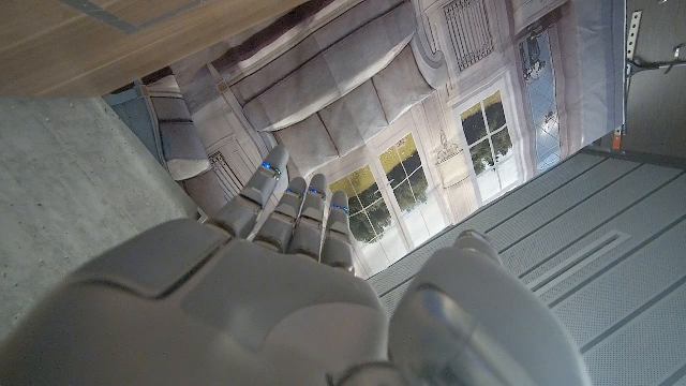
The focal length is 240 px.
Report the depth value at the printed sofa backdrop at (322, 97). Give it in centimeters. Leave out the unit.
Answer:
70.7
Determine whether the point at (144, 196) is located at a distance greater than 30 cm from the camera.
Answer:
yes
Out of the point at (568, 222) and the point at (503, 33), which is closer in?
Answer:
point at (503, 33)
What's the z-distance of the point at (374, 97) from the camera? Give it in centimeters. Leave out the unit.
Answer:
73.5
